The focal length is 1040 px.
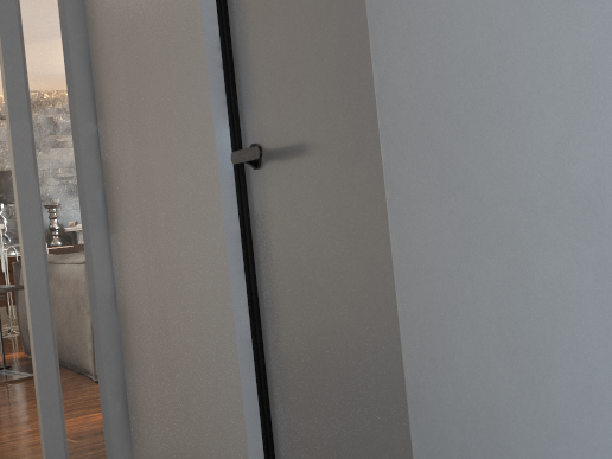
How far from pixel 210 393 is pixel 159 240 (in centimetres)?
50

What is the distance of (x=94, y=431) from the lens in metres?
3.42

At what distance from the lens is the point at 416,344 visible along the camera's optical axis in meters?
1.34

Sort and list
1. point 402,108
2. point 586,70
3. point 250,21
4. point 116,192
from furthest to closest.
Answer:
point 116,192 → point 250,21 → point 402,108 → point 586,70

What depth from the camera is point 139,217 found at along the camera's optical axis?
123 inches

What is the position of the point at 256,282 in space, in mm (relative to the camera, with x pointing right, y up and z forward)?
(-113, -125, 2463)

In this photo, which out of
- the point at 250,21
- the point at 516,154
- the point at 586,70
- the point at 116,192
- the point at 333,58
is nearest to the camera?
the point at 586,70

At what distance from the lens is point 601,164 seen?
98cm

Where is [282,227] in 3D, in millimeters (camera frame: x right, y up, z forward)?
(-49, 5, 2290)

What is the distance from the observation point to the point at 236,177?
2465mm

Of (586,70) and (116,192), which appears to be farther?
(116,192)

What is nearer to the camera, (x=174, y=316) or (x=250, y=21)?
(x=250, y=21)

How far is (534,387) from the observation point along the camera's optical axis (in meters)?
1.12

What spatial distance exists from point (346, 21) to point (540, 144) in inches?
36.4

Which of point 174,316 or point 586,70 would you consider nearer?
point 586,70

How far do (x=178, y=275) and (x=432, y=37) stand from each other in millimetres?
1704

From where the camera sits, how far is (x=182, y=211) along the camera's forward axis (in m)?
2.74

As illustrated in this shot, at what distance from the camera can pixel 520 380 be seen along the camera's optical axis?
114 cm

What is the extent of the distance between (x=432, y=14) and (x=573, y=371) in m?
0.45

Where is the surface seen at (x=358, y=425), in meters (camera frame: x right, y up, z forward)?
(0.10, -0.38, 2.05)

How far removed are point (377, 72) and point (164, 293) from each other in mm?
1719

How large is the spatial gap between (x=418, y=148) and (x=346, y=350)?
85 centimetres

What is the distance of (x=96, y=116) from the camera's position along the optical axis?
3.46 meters
